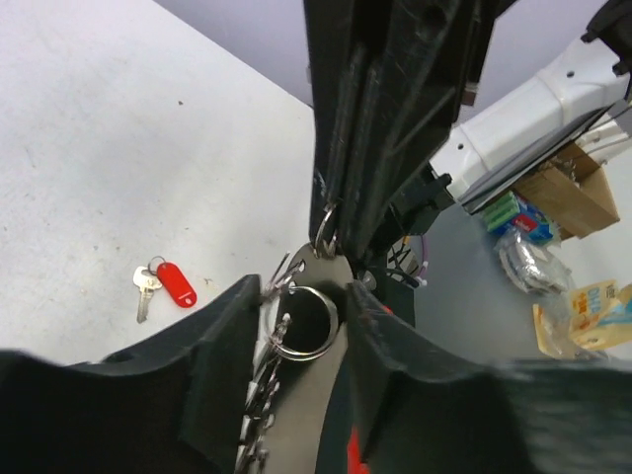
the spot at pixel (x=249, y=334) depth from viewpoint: 12.3 cm
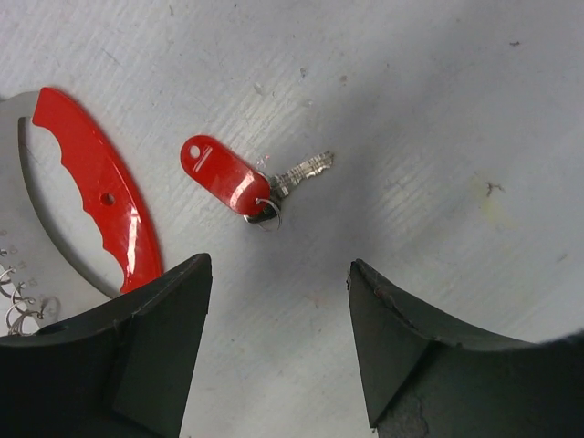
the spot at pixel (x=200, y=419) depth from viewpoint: 22.2 cm
